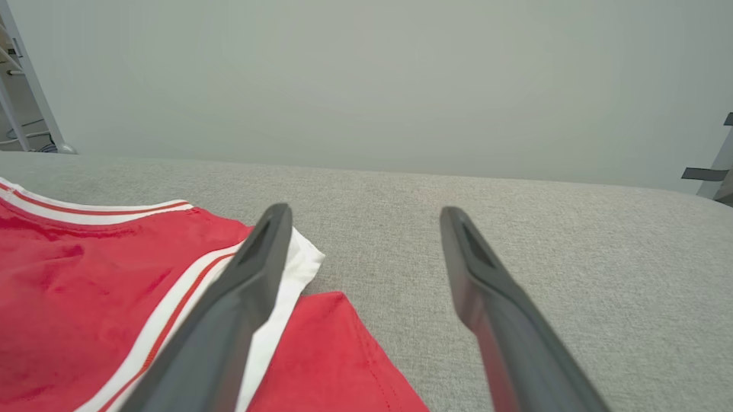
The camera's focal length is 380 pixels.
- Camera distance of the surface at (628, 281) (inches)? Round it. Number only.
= 11
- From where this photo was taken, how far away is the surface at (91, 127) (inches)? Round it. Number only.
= 27
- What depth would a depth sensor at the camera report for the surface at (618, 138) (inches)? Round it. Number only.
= 22
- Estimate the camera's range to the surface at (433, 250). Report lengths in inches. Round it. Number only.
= 12
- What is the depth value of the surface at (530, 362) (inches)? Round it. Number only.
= 3
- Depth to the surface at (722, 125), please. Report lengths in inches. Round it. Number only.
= 21
